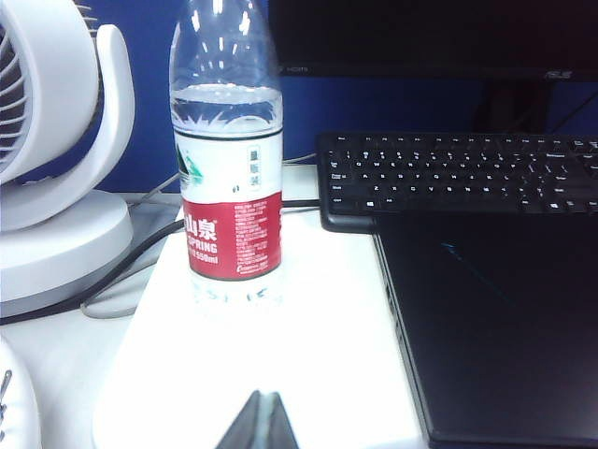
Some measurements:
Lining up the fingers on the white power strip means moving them 5.7 inches left and 4.7 inches down.
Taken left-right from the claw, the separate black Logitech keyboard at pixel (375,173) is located 3.1 inches right.
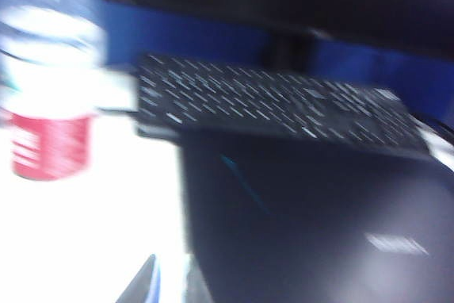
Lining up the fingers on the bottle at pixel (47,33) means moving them 3.6 inches left and 0.5 inches up.
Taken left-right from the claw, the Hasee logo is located 6.2 inches right.
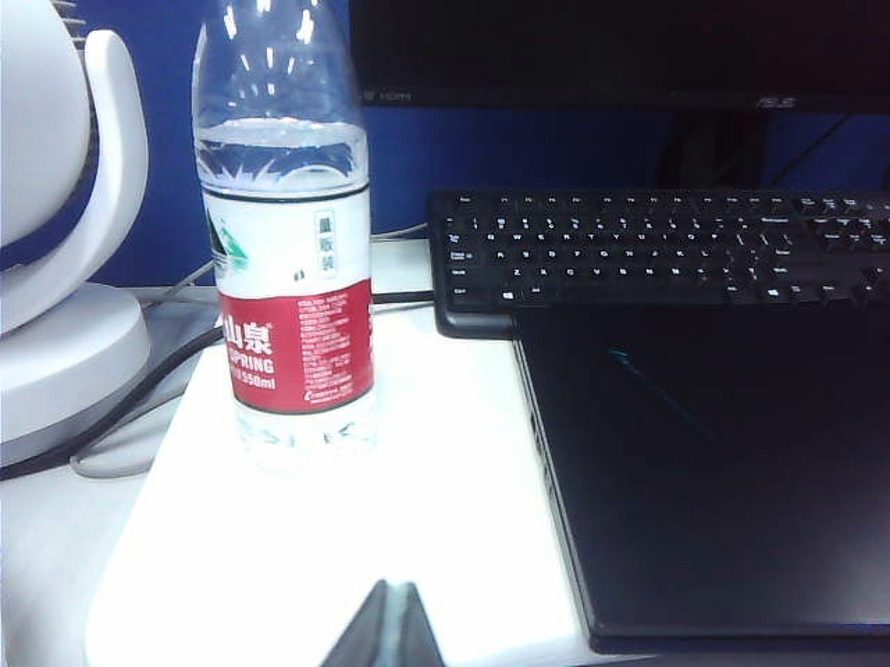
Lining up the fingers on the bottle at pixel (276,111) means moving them 2.2 inches left and 1.6 inches up.
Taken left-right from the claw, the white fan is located 8.8 inches left.
